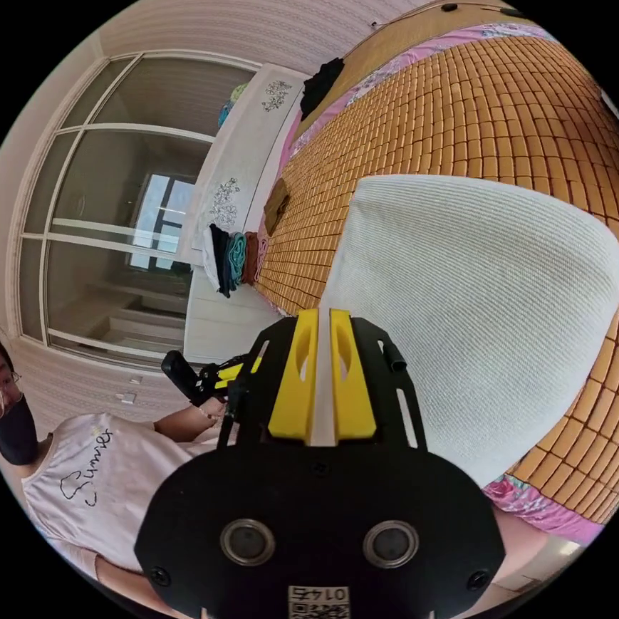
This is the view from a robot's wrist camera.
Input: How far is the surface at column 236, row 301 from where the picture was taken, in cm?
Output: 157.1 cm
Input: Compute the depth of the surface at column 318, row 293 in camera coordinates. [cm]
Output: 47.7 cm
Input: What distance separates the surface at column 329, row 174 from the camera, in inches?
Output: 21.4 in
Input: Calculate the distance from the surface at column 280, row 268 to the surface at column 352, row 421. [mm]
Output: 728 mm
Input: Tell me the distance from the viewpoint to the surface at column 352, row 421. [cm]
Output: 6.0 cm
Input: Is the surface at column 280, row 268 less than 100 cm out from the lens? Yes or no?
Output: Yes
